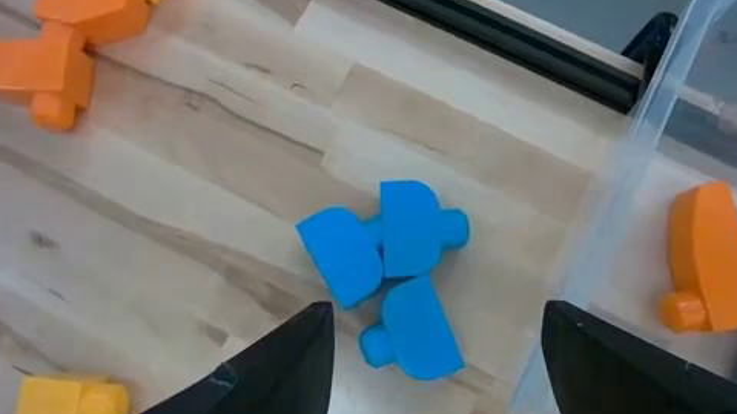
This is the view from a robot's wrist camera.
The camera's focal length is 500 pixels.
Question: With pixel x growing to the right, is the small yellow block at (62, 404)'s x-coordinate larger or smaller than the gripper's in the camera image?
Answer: smaller

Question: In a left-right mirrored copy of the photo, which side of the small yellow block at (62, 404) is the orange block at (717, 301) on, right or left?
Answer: left

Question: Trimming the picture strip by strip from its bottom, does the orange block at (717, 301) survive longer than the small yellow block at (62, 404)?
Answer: yes

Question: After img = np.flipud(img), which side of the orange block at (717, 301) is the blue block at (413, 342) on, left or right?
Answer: left

